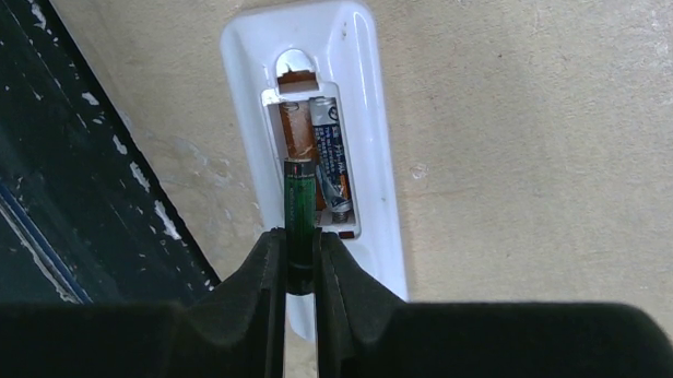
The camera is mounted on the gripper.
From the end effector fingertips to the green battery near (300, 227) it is 1.5 cm.
